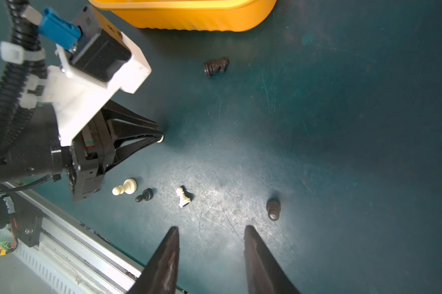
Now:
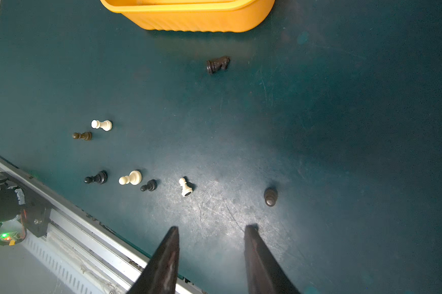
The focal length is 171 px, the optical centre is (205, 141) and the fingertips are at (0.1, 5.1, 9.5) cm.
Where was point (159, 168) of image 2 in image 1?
[154, 176]
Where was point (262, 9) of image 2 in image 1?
[264, 7]
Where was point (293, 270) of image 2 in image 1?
[297, 283]
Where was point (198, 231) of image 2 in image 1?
[197, 243]
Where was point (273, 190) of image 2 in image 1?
[276, 201]
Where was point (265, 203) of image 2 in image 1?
[268, 215]
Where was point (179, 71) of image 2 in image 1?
[175, 74]
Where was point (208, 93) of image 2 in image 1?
[205, 97]
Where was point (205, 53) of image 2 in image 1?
[202, 54]
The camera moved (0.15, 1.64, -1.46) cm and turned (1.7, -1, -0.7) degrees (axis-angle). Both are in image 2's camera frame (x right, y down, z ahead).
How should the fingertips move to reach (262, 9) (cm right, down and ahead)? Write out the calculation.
Same point in image 1: (264, 7)
Lens distortion: small
With the camera's turn undone = (264, 7) rotated by (-1.7, 1, 0.7) degrees = (268, 15)
Parallax in x = 268 - 262 = 6 px, too small to triangulate
Depth by eye: about 19.3 cm
Right of the camera: about 6.4 cm
Down from the camera: about -13.9 cm
From the fingertips = (right, down, depth) - fingertips = (6.4, -13.9, 19.3) - (0.1, 5.1, 9.5) = (6.3, -19.0, 9.8) cm
Would the fingertips close on that exact spot? no
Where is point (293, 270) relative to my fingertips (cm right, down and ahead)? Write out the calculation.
Same point in image 1: (297, 283)
Lens distortion: small
With the camera's turn undone = (297, 283) rotated by (-1.7, 1, 0.7) degrees = (302, 294)
Parallax in y = 294 - 270 = 24 px
Pixels from centre = 294 - 141 = 153 px
Depth = (focal length * move down - pixels from centre * move ahead) / parallax = (171 * 1.64 - 153 * (-1.46)) / 24 = (280.44 - (-223.38)) / 24 = 503.82 / 24 = 21.0 cm
Right of the camera: about 10.8 cm
Down from the camera: about 14.8 cm
From the fingertips = (right, down, depth) - fingertips = (10.8, 14.8, 21.0) - (0.1, 5.1, 9.5) = (10.7, 9.7, 11.5) cm
Would the fingertips close on that exact spot? no
